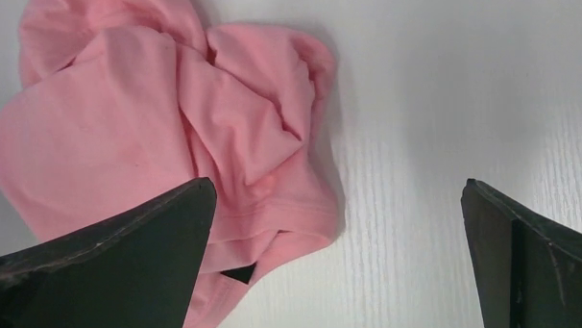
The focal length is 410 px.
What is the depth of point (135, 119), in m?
0.264
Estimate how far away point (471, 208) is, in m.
0.135
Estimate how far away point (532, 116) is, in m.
0.229
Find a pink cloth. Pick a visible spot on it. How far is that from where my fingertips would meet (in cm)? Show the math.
Where the fingertips would meet: at (332, 190), depth ≈ 14.9 cm
Pink cloth: at (159, 103), depth ≈ 26.0 cm
Ahead = object depth - fingertip depth = 26.0 - 14.9 = 11.1 cm
Right of the fingertips ≈ -11.4 cm
Down from the fingertips ≈ -4.1 cm
Total distance = sqrt(ahead^2 + right^2 + down^2) = sqrt(11.1^2 + (-11.4)^2 + (-4.1)^2) = 16.4 cm
